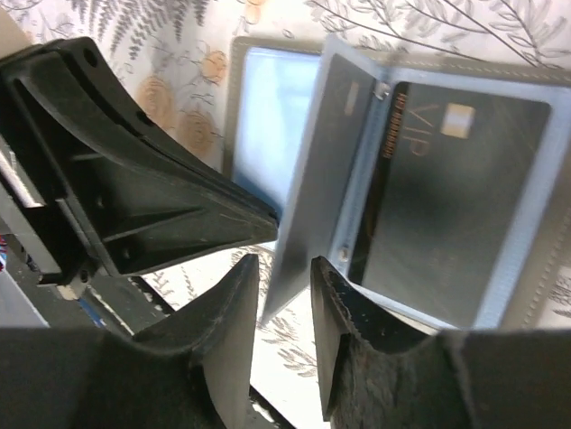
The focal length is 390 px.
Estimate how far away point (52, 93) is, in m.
0.141
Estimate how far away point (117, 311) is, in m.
0.303
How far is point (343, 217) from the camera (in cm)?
17.0
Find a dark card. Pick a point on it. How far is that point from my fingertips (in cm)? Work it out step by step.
Where the fingertips would meet: at (284, 265), depth: about 14.9 cm
Dark card: at (461, 135), depth: about 13.9 cm
Forward = object depth - fingertip depth = 13.9 - 14.9 = -1.0 cm
Right of the fingertips: about 6.3 cm
Down from the fingertips: about -4.7 cm
Straight-line distance = sqrt(forward^2 + right^2 + down^2) = sqrt((-1.0)^2 + 6.3^2 + (-4.7)^2) = 7.9 cm
